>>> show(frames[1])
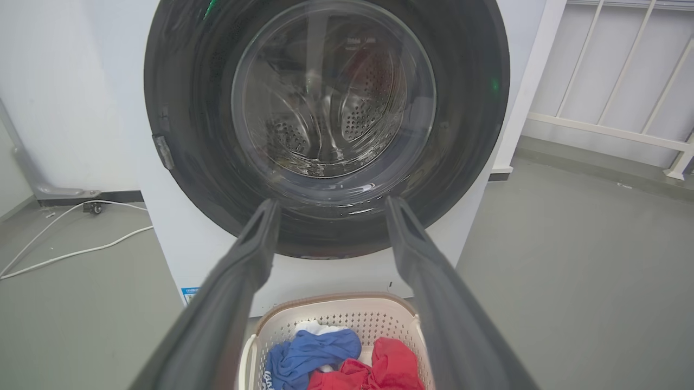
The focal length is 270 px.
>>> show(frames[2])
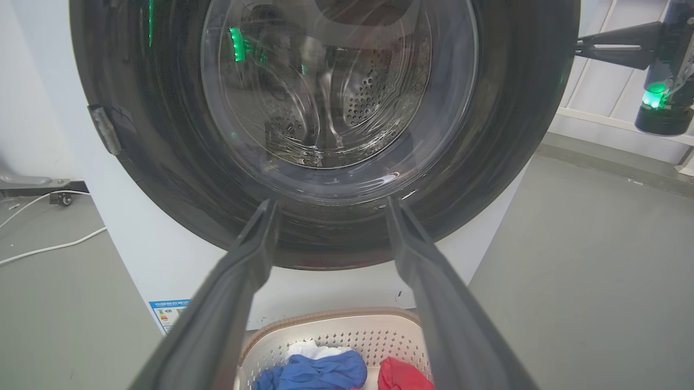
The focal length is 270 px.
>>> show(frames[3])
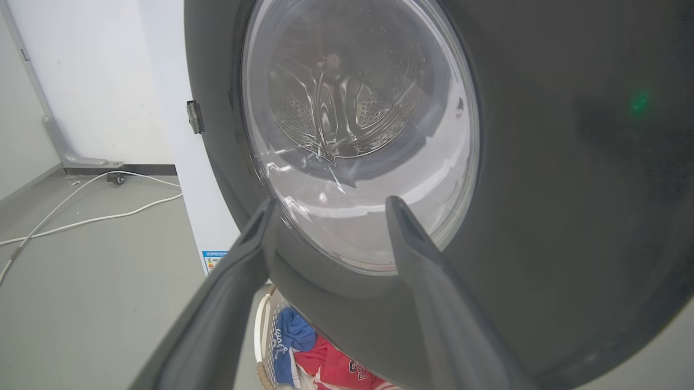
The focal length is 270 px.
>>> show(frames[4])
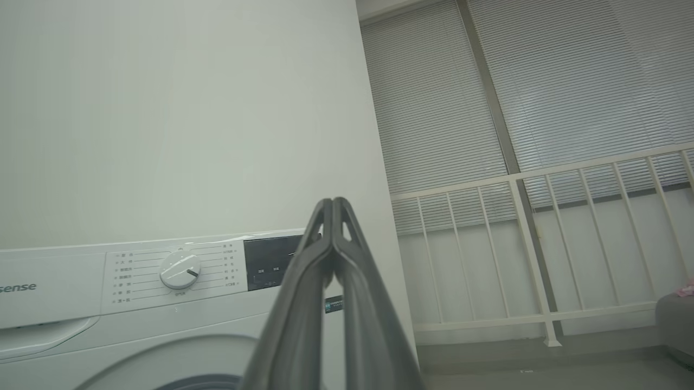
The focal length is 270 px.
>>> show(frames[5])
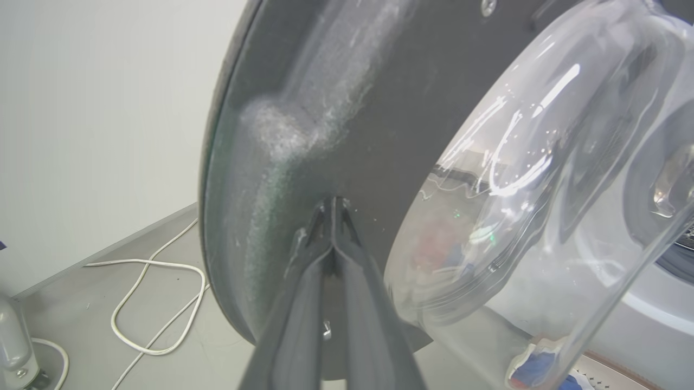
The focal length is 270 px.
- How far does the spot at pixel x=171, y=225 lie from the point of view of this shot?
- Roughly 34.7 inches.
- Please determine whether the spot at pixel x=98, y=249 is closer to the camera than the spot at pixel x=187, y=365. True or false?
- False.
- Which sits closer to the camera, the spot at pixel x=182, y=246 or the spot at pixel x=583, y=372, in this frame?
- The spot at pixel x=583, y=372.
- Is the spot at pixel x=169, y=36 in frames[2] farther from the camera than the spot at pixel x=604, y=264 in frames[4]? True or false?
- False.
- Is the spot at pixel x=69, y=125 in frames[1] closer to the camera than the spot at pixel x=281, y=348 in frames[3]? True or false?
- False.
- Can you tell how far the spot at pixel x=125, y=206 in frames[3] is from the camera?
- Roughly 35.7 inches.
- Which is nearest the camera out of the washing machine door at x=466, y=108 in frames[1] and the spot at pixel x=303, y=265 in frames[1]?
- The washing machine door at x=466, y=108 in frames[1].
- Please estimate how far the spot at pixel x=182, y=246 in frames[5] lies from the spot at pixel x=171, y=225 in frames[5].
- Roughly 5.0 inches.
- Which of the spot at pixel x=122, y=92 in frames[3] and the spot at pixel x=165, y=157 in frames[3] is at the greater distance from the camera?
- The spot at pixel x=165, y=157 in frames[3].
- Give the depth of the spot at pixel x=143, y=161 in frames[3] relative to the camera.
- Roughly 41.4 inches.
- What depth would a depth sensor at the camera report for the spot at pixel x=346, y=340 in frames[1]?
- Roughly 19.9 inches.
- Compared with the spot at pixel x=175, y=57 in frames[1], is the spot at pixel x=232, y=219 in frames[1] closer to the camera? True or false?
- False.
